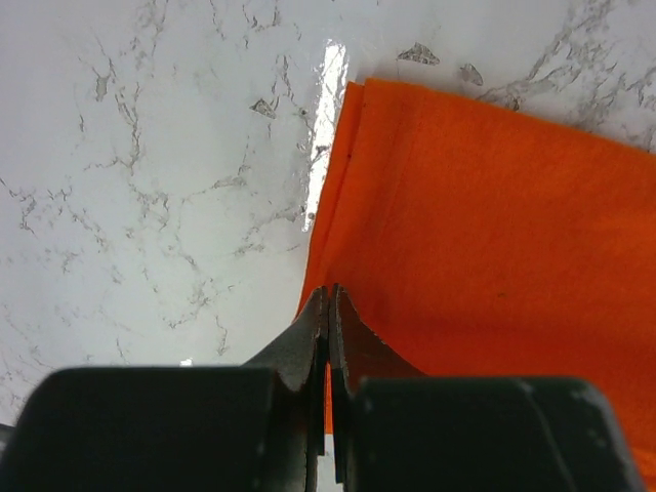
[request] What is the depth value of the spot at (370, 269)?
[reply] 0.173m.
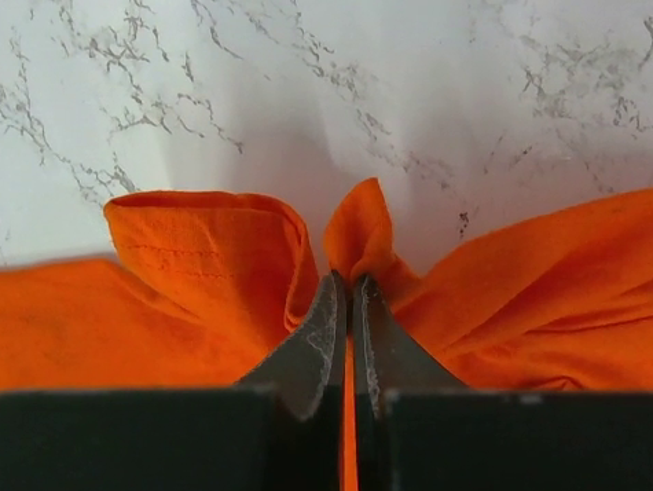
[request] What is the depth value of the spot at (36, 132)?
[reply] 0.224m.
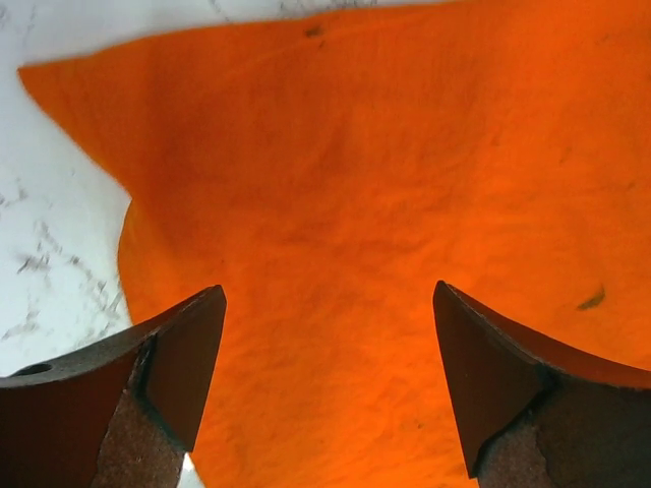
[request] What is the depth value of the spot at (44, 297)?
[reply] 0.182m.
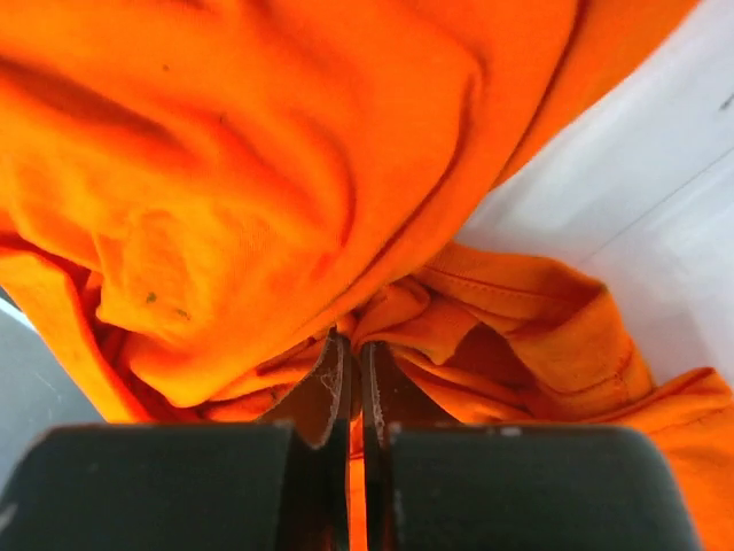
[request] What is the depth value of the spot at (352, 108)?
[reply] 0.100m.
